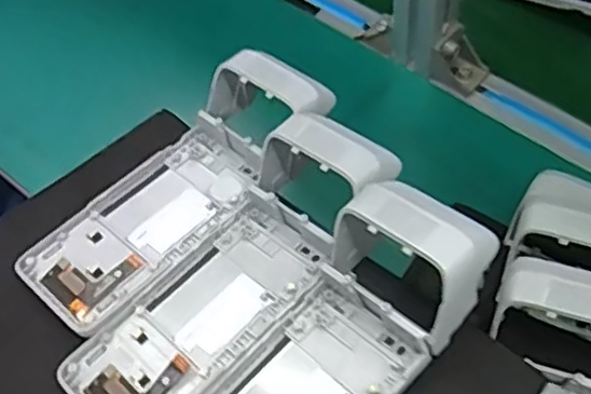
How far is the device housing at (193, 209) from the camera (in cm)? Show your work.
Edge pixels: (50, 310), (298, 72)
True size ≈ 22.7 cm
Size in pixels = √((298 - 50)² + (310 - 72)²) = 344 px
Focal length ≈ 720 px
Distance = focal length · true size / size in pixels = 720 · 22.7 / 344 = 47.5 cm
